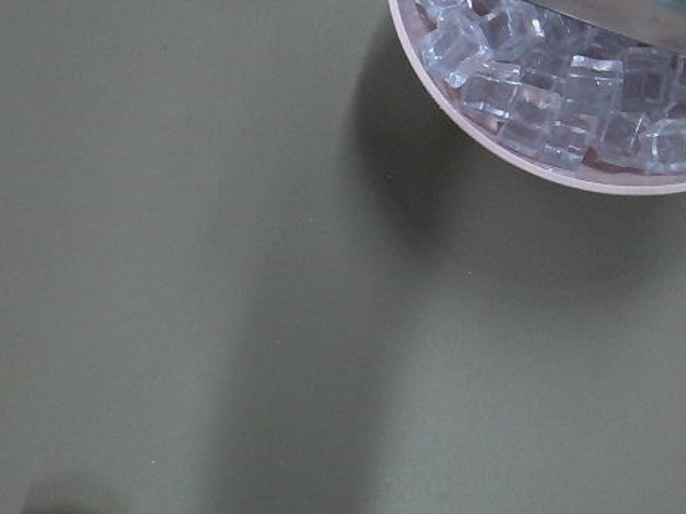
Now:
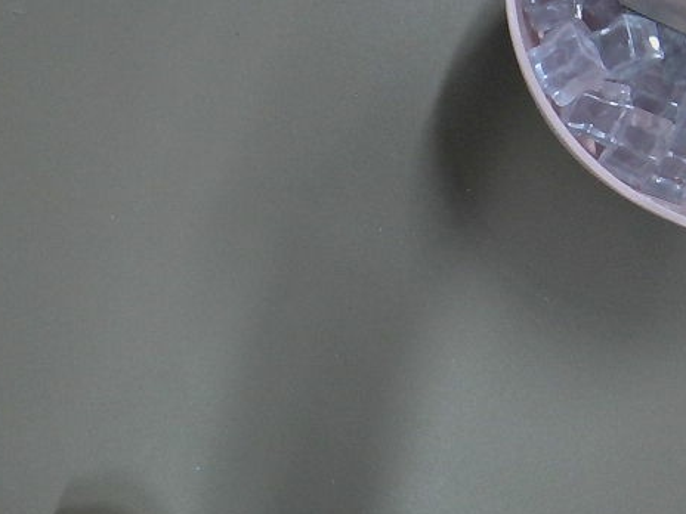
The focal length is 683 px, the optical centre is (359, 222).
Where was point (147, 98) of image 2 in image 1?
[85, 114]
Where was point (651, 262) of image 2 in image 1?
[564, 231]
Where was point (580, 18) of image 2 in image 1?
[470, 7]
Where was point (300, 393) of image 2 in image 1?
[246, 381]
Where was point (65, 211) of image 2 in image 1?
[14, 226]
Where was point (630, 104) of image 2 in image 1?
[519, 81]
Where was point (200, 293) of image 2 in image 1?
[145, 293]
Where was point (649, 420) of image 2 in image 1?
[575, 380]
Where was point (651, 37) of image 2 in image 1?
[533, 19]
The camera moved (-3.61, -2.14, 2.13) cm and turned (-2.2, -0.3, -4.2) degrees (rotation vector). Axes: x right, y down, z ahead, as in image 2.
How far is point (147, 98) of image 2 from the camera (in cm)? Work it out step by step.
In image 1: (85, 114)
Lens distortion: small
Corrected for the turn = (85, 114) rotated by (2.2, 0.3, 4.2) degrees = (97, 67)
Parallax in x = 97 − 147 = -50 px
Pixels from centre = 97 − 359 = -262 px
Depth = (focal length × move right − pixels from centre × move ahead) ÷ parallax = (683 × (-3.61) − (-262) × 2.13) ÷ (-50) = (-2465.63 − (-558.06)) ÷ (-50) = -1907.57 ÷ (-50) = 38.2 cm
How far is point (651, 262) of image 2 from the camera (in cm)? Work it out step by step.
In image 1: (564, 231)
Lens distortion: small
Corrected for the turn = (564, 231) rotated by (2.2, 0.3, 4.2) degrees = (568, 220)
Parallax in x = 568 − 651 = -83 px
Pixels from centre = 568 − 359 = 209 px
Depth = (focal length × move right − pixels from centre × move ahead) ÷ parallax = (683 × (-3.61) − 209 × 2.13) ÷ (-83) = (-2465.63 − 445.17) ÷ (-83) = -2910.8 ÷ (-83) = 35.1 cm
